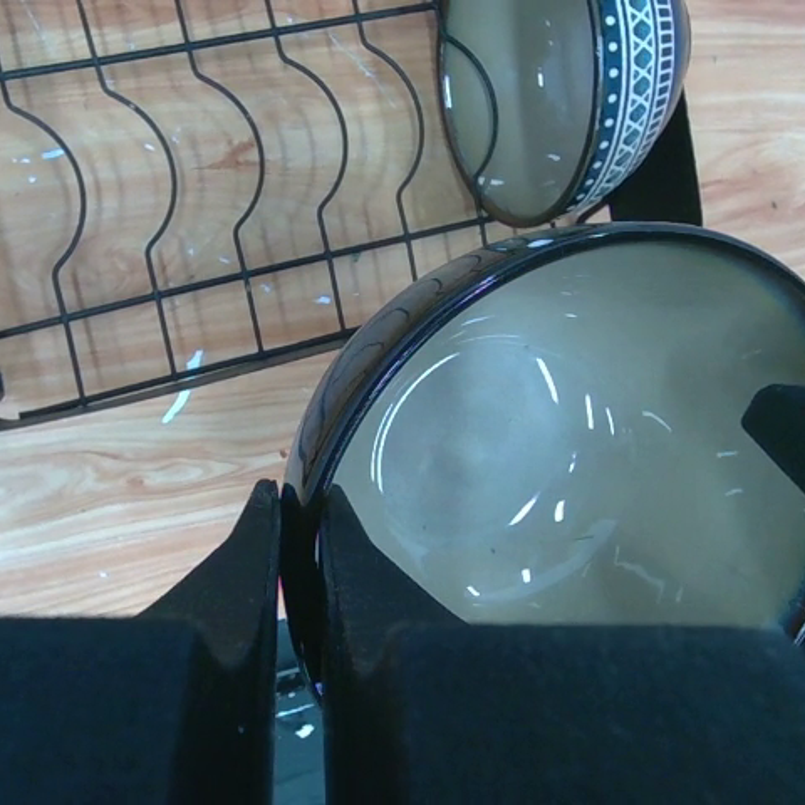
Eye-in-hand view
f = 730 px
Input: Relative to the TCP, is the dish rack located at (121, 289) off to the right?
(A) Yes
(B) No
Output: B
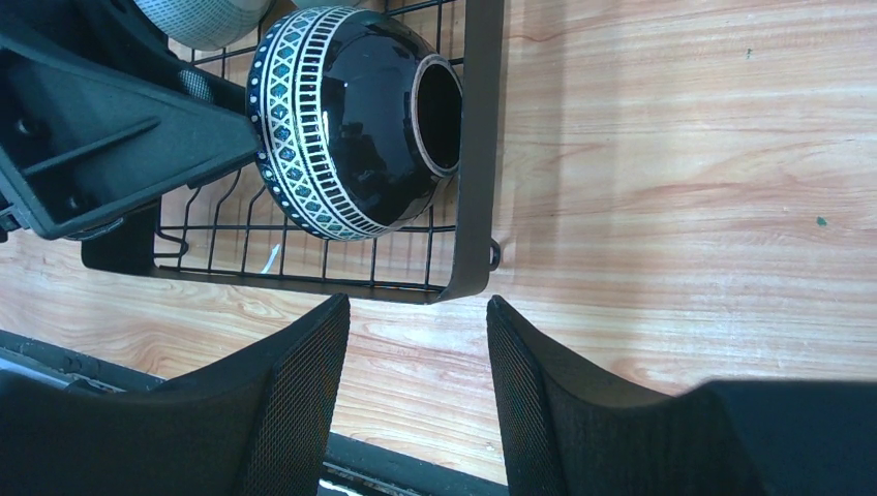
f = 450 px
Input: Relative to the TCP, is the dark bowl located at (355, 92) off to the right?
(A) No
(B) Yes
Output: A
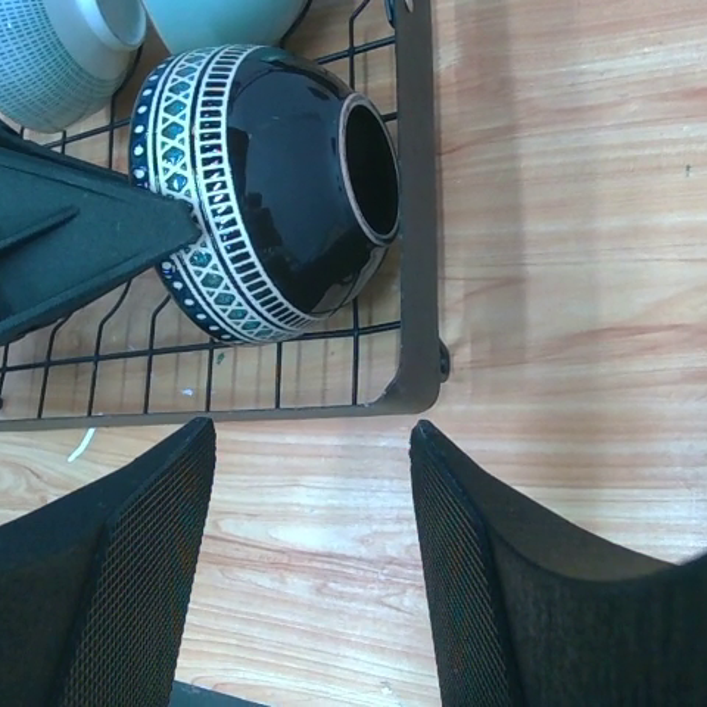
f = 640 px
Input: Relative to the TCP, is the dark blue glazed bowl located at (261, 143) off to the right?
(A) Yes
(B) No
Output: B
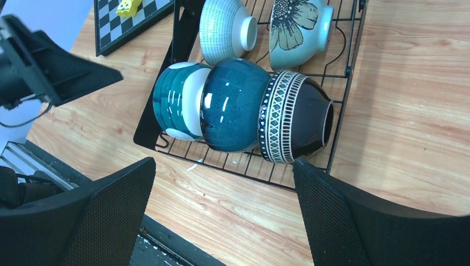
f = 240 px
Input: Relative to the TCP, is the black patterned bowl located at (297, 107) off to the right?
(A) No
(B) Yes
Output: B
